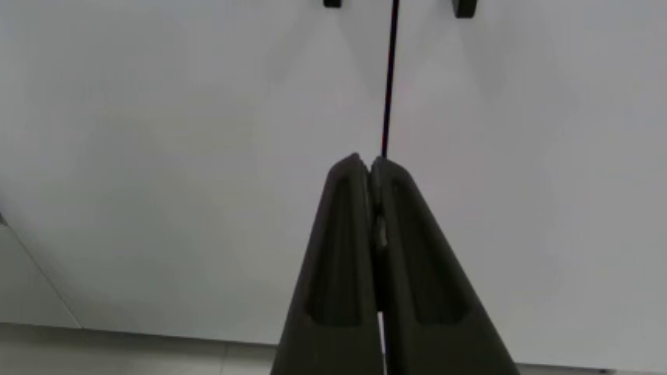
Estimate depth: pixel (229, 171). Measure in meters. Roughly 0.418 meters
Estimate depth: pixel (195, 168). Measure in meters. Roughly 0.421 meters
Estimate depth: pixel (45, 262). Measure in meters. Roughly 0.555 meters
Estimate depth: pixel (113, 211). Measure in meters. Roughly 0.475 meters
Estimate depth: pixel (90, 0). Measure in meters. Roughly 0.320 meters
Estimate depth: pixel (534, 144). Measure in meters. Roughly 0.364 meters
